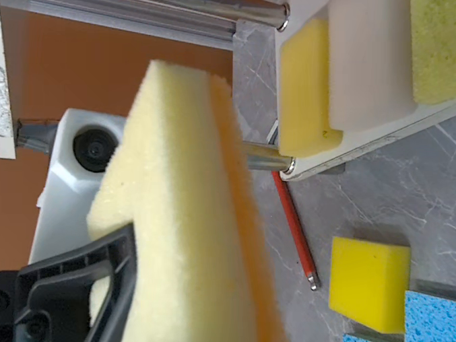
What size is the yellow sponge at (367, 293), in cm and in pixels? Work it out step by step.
Physical span ≈ 7.2 cm
Opposite edges: (364, 325), (373, 242)
Span in pixels = √((373 − 364)² + (325 − 242)²) = 83 px
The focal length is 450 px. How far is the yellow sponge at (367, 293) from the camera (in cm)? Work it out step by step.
Distance from the camera = focal length × physical span / span in pixels = 450 × 7.2 / 83 = 39.0 cm
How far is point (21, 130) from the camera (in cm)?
38.8
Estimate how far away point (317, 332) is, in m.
0.528
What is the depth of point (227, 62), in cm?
89.3
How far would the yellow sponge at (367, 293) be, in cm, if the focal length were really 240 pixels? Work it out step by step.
Distance from the camera = focal length × physical span / span in pixels = 240 × 7.2 / 83 = 20.8 cm
